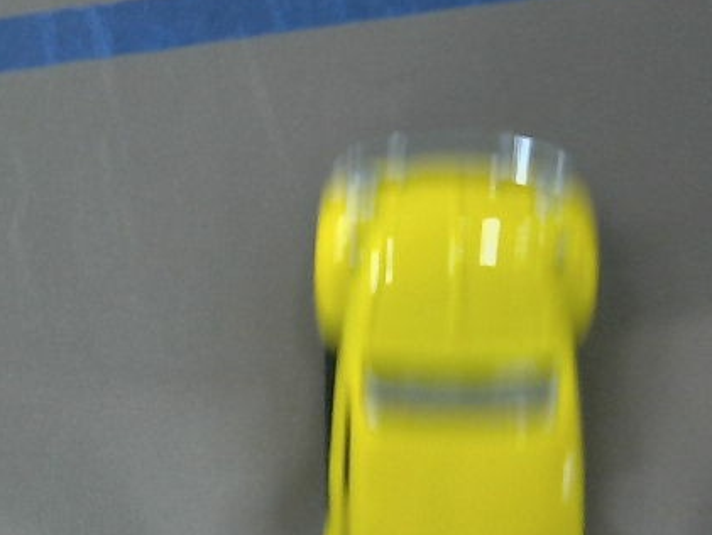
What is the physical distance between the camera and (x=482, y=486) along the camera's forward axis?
0.392ft

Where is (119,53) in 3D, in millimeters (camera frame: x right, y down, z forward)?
(-46, -42, 153)

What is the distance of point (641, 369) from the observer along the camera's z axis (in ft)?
0.509

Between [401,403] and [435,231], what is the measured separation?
0.027 metres

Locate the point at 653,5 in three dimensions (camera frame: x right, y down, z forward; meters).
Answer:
(0.057, -0.050, 0.149)

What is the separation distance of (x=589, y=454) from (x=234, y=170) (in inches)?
3.57

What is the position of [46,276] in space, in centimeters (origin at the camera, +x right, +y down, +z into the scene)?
(-6.1, 0.2, 15.7)

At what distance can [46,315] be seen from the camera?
15.8cm

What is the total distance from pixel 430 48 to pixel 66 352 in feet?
0.307

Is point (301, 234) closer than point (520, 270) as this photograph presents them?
No

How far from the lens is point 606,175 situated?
0.498 ft

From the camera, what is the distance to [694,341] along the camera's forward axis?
154 mm

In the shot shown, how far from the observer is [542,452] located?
0.393 ft

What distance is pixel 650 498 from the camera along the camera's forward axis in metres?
0.157

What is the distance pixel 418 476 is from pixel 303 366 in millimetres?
44

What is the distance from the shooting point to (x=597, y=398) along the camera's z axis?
15.6 cm

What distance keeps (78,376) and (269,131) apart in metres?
0.062

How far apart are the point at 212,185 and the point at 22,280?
0.042 metres

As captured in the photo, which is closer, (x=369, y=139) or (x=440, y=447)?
(x=440, y=447)

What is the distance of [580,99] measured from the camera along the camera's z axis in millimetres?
151

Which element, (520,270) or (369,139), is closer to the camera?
(520,270)
